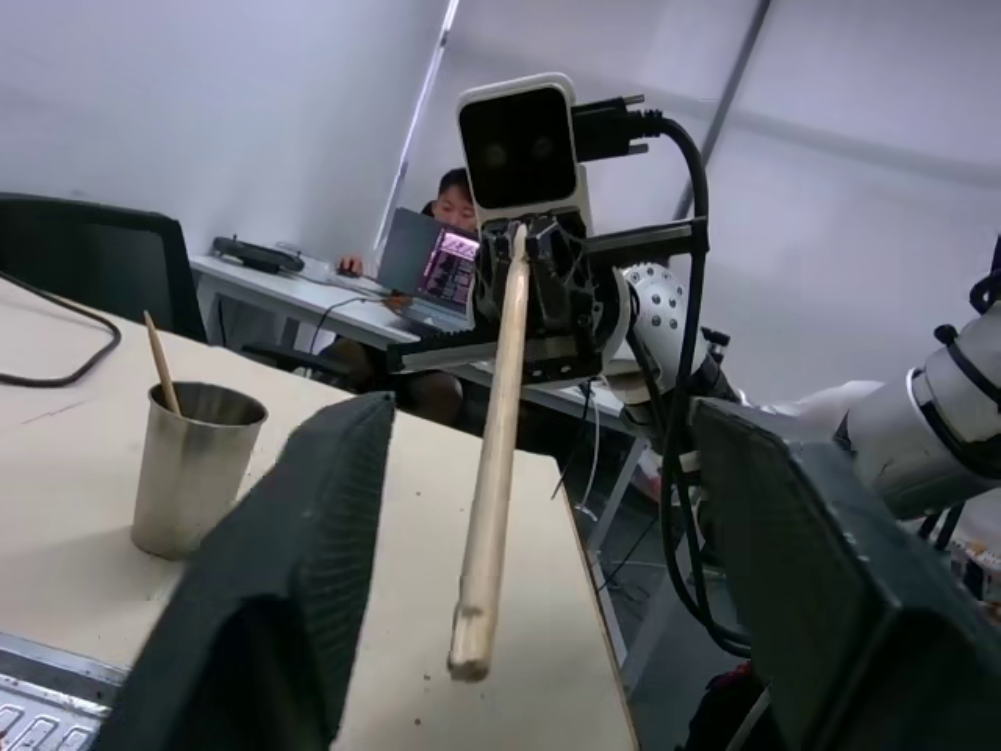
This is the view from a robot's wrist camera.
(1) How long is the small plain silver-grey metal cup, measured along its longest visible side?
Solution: 0.098 metres
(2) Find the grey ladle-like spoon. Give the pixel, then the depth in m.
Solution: not visible
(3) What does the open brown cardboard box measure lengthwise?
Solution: not visible
